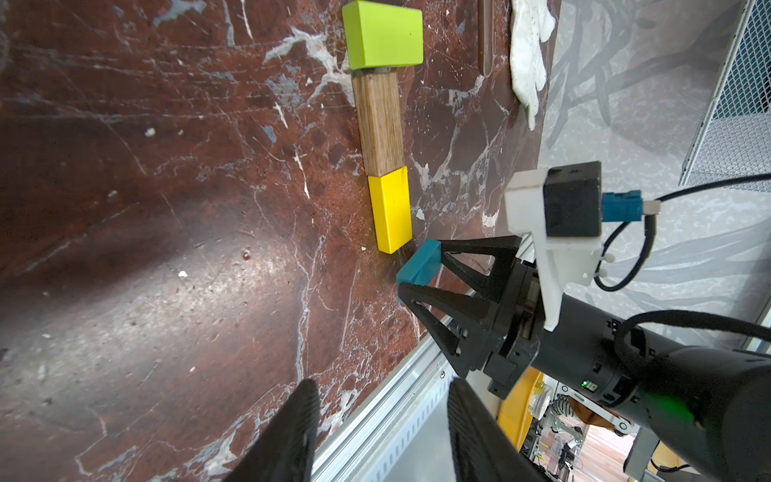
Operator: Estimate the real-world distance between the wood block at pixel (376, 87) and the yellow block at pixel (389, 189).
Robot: Roughly 6.4cm
